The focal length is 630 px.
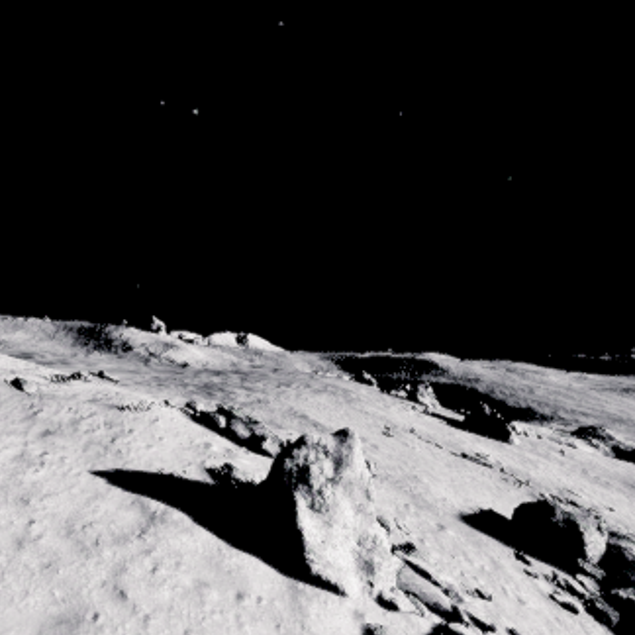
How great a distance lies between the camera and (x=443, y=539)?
828 inches

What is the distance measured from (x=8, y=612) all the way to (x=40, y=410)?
846 centimetres

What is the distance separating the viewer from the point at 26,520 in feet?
36.6

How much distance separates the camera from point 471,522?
25255 millimetres

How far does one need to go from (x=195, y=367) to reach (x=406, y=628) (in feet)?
213

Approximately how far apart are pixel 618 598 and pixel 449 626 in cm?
1045

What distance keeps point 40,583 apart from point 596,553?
21710 mm

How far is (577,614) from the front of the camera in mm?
19854

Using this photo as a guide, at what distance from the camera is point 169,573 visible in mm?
11251

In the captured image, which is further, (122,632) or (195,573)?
(195,573)

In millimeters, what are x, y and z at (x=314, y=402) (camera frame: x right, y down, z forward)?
(-503, 6085, 44749)

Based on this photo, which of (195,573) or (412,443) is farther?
(412,443)

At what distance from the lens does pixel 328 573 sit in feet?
44.2

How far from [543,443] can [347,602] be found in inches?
2328

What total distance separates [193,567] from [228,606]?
1.11 meters

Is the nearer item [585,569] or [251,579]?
[251,579]

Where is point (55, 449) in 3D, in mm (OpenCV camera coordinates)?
(-6321, 3209, 14425)

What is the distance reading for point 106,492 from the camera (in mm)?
13259

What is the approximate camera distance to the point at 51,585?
31.6 ft

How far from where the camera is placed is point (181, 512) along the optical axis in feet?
45.1

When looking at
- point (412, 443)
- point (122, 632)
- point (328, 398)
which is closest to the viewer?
point (122, 632)

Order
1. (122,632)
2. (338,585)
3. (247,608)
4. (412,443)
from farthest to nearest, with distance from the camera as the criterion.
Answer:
1. (412,443)
2. (338,585)
3. (247,608)
4. (122,632)

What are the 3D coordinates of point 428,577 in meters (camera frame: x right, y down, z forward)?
(2.53, 6.27, 15.77)
